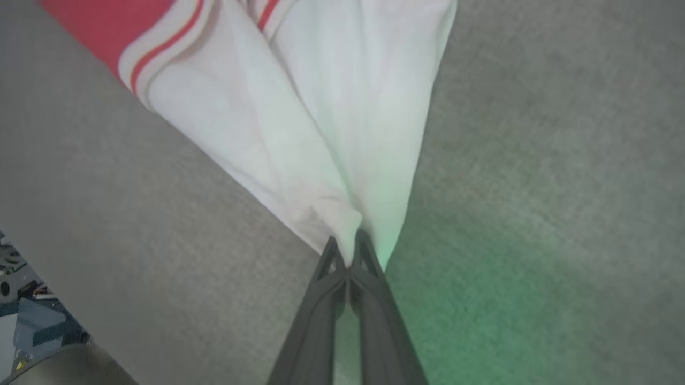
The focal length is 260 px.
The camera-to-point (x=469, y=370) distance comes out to 4 inches.
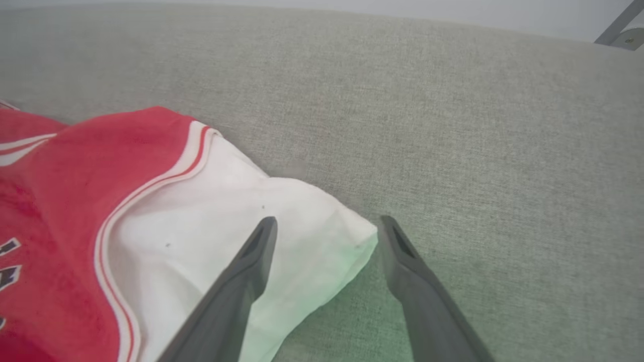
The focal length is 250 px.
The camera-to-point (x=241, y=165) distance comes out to 6 inches.
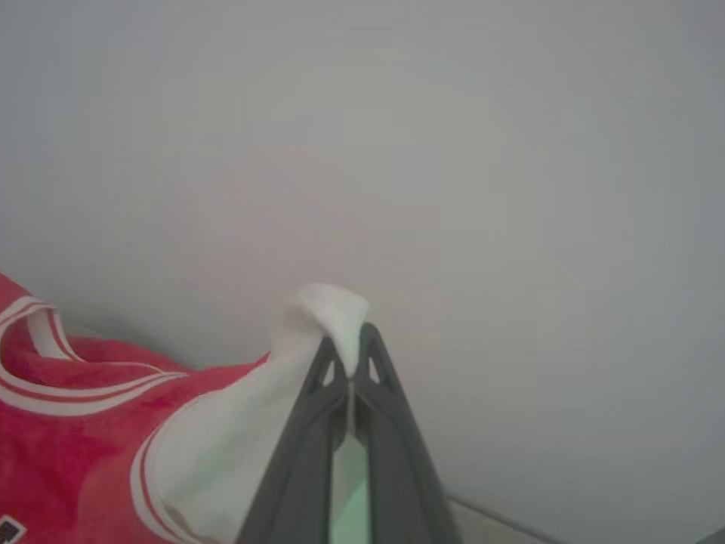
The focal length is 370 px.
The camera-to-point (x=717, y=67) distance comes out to 8 inches.
